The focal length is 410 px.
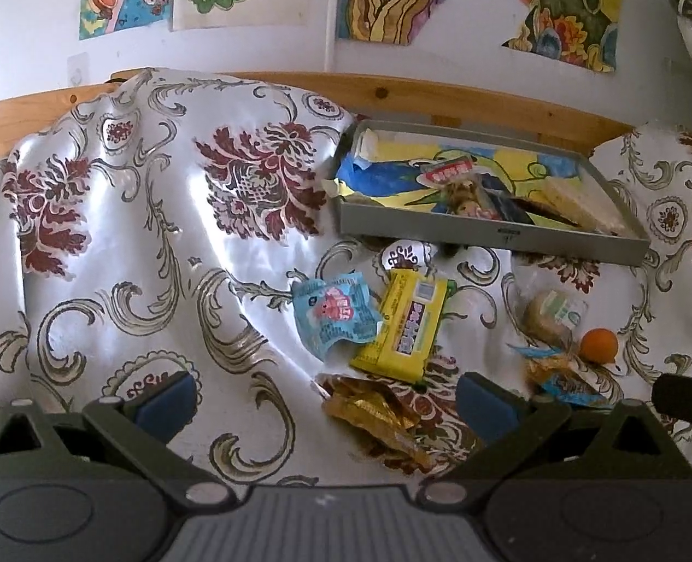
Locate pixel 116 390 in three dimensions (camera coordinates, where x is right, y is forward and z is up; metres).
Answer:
(-0.144, 0.220, -0.070)

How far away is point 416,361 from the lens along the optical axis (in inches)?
11.65

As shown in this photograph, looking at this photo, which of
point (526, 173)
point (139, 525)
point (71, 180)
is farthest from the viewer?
point (526, 173)

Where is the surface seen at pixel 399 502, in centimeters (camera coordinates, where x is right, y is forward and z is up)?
(0.9, 5.8, -3.5)

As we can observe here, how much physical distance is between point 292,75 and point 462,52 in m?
0.296

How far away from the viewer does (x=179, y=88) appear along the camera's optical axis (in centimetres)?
44.2

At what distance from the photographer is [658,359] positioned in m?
0.293

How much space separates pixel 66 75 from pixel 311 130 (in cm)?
65.4

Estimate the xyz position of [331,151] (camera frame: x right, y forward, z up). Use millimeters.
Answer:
(-17, 479, 158)

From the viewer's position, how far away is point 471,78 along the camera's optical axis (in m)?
0.622

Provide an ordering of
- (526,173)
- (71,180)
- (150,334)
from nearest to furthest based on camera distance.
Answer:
(150,334), (71,180), (526,173)

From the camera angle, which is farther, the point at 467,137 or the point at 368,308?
the point at 467,137

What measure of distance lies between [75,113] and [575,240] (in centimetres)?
57.5

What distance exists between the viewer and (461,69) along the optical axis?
0.616m

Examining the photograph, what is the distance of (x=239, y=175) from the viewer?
1.342 ft

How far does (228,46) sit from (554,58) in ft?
1.947

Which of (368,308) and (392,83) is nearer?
(368,308)

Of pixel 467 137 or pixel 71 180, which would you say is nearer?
pixel 71 180

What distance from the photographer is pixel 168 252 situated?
1.005 feet

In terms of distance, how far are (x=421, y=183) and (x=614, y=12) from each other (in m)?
0.569

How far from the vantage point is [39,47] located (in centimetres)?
61.8

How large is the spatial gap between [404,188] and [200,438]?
36.7 centimetres

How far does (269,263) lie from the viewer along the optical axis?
369mm
